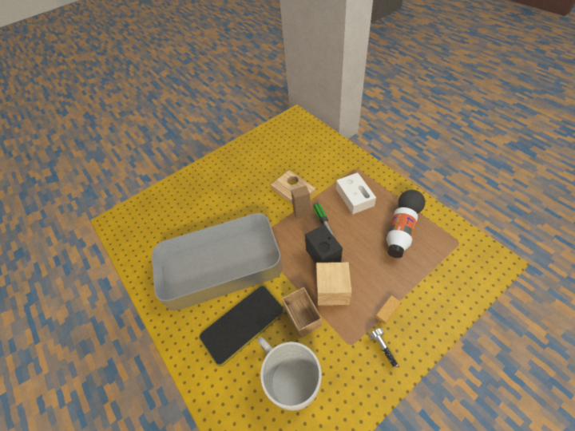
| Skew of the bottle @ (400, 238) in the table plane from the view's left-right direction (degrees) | 67° |
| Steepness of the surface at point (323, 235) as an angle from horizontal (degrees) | 1° |
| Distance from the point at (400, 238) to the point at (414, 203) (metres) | 0.094 meters |
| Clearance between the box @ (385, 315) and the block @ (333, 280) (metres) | 0.051 meters |
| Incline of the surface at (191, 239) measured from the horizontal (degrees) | 90° |
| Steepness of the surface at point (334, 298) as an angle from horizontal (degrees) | 90° |
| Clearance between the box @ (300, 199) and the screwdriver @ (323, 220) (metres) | 0.009 meters |
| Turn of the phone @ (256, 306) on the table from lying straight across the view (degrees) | 40° |
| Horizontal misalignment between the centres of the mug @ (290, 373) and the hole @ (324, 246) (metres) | 0.235 meters |
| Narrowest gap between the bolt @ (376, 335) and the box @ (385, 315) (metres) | 0.014 meters |
